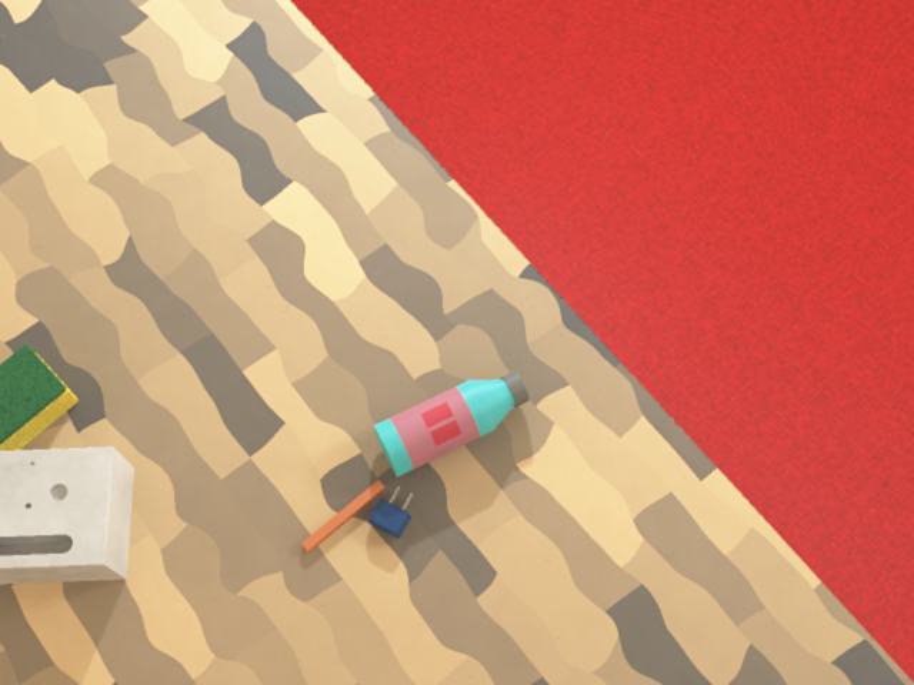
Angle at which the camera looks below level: 68 deg
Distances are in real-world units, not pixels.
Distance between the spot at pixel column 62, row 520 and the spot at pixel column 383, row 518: 26 cm
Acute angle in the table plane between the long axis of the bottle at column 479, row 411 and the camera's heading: 66 deg
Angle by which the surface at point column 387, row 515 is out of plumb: 89 deg
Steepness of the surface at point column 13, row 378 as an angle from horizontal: 0 deg
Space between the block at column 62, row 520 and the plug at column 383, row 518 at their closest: 21 cm
